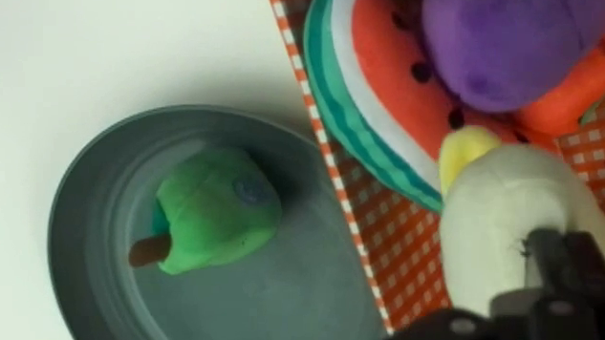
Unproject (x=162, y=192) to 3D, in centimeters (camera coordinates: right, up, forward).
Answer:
(-6.9, -1.2, 37.5)

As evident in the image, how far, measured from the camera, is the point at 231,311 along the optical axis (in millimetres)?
475

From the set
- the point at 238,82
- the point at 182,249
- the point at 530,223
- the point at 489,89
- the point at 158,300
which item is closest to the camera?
the point at 530,223

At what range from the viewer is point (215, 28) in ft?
1.342

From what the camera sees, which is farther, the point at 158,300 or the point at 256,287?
the point at 158,300

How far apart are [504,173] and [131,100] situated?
32.1 cm

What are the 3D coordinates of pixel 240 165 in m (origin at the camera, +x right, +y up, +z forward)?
(-0.033, 0.002, 0.399)

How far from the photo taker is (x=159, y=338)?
1.645 ft

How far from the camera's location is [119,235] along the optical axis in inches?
18.72

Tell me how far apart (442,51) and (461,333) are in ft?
0.512

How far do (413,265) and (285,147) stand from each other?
11.4cm

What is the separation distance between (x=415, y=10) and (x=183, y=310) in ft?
0.994

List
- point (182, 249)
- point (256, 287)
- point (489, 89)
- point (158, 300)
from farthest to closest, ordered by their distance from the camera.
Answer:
point (158, 300) > point (256, 287) > point (182, 249) > point (489, 89)

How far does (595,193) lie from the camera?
349 mm

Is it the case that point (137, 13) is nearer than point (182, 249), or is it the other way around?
point (182, 249)

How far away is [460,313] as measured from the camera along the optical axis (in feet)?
0.388

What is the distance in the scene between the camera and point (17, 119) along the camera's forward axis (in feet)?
1.605

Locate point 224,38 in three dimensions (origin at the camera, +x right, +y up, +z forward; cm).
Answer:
(-4.2, 7.4, 40.9)

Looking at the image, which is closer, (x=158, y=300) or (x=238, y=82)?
(x=238, y=82)

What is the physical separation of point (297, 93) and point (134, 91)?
0.105m

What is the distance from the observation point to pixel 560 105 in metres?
0.290

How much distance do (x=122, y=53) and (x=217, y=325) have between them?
0.605ft

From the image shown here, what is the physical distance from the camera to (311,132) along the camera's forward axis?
409mm
